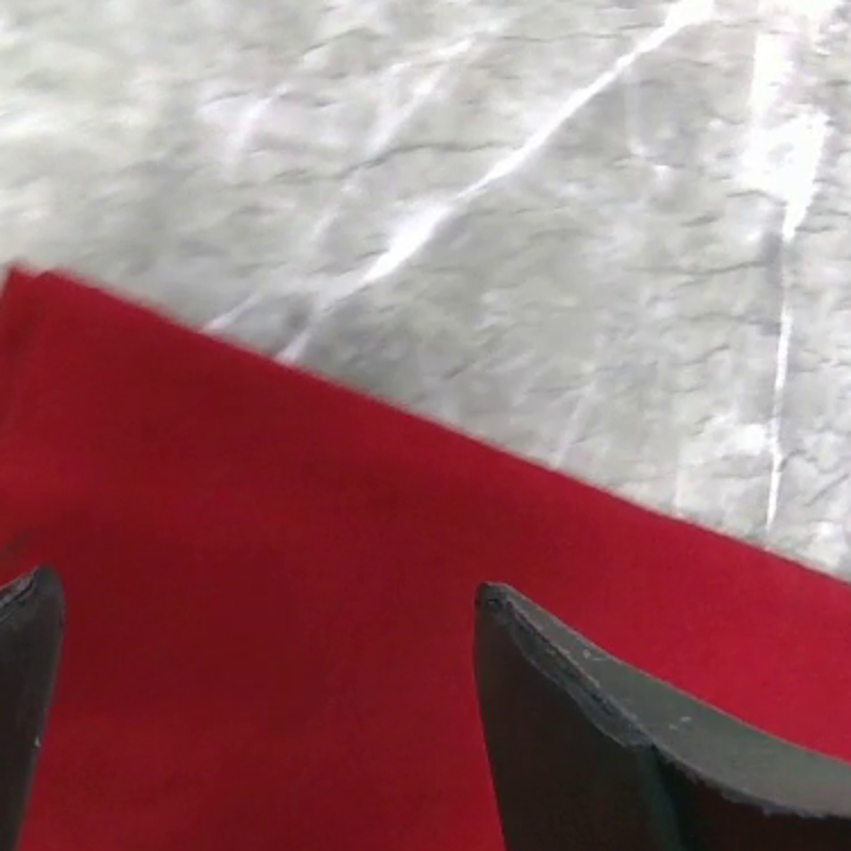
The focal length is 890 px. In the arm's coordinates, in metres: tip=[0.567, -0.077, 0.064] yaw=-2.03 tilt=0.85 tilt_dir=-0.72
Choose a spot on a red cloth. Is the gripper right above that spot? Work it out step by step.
Red cloth: pixel (262, 845)
Going straight down, the gripper lands at: (215, 561)
Error right in the picture ≈ 0.011 m
Error up in the picture ≈ -0.066 m
Picture right, in the arm's axes = (cos(yaw), sin(yaw)) = (cos(-2.03), sin(-2.03)) = (-0.443, -0.896)
Picture up, in the arm's axes = (-sin(yaw), cos(yaw)) = (0.896, -0.443)
Move = error right × picture right + error up × picture up = 0.011 × (-0.443, -0.896) + (-0.066) × (0.896, -0.443) = (-0.064, 0.019) m
Target = tip + move = (0.567, -0.077) + (-0.064, 0.019) = (0.503, -0.058) m
Length of the move = √((-0.064)² + 0.019²) = 0.067 m
Lined up (within 0.02 m)? 0.067 ≥ 0.02, so no
